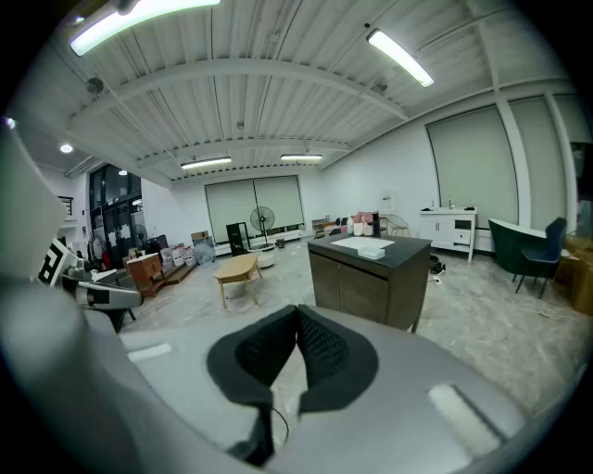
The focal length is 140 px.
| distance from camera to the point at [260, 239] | 472.2 centimetres |
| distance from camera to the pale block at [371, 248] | 65.7 centimetres |
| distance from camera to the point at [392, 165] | 280.7 centimetres |
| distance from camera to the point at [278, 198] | 516.4 centimetres |
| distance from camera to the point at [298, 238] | 541.7 centimetres |
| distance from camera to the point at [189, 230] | 408.8 centimetres |
